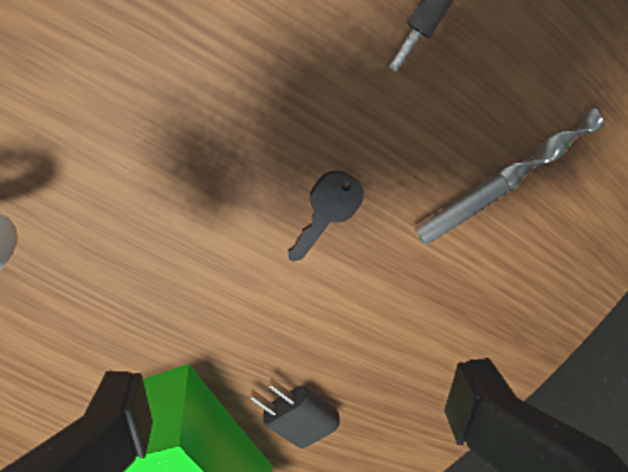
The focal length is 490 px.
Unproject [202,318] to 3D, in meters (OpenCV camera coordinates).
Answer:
(-0.052, 0.039, 0.227)

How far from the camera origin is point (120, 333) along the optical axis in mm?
227

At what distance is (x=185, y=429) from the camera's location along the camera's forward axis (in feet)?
0.676

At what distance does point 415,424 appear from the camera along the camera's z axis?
0.285m

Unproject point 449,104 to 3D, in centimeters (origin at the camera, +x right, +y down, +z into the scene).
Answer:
(5.6, -5.3, 19.1)

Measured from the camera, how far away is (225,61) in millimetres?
173

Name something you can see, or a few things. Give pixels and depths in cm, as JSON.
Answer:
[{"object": "key", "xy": [328, 209], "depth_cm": 20.3}, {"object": "plug", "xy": [434, 4], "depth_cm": 16.2}, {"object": "charger", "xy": [298, 414], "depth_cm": 24.3}, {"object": "block", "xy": [198, 471], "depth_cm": 20.3}]

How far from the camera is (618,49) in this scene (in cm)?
18.6

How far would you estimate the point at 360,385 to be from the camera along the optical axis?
10.28 inches

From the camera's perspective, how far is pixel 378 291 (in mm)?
231

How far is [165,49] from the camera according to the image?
0.549 feet
